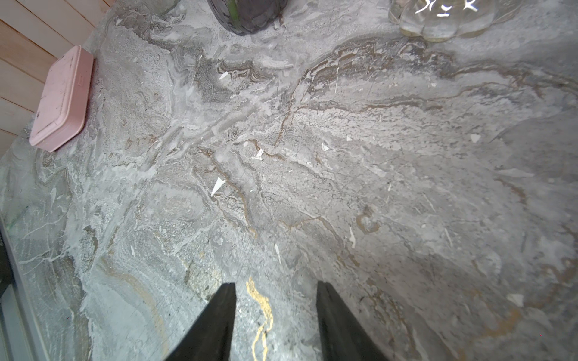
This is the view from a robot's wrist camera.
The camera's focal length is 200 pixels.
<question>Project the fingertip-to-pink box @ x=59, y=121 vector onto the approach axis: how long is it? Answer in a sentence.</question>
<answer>Along the gripper's pointing direction, the pink box lies ahead of the fingertips by 25.5 cm.</answer>
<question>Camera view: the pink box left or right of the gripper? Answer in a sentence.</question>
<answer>To reach the pink box, the hand has to go left.</answer>
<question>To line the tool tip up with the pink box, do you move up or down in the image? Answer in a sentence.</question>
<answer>To point straight at the pink box, the robot's hand shifts in its camera picture up.</answer>
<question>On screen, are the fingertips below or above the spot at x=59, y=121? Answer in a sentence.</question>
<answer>In the photo, the fingertips are below the spot at x=59, y=121.</answer>
